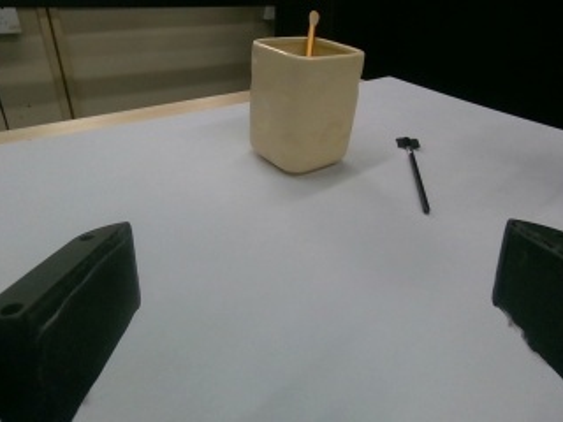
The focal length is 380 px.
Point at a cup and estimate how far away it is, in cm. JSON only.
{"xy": [305, 87], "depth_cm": 31.3}
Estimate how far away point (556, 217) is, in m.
0.340
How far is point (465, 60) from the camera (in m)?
0.985
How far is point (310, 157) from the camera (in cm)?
35.6
